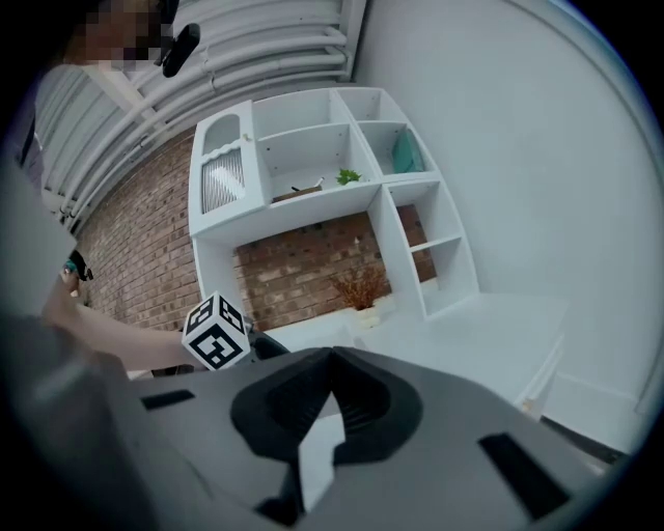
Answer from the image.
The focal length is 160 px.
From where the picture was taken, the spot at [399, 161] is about 632 mm away.
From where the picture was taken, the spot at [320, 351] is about 97 mm away.
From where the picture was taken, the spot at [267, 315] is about 732 mm away.
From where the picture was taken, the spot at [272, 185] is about 697 mm away.
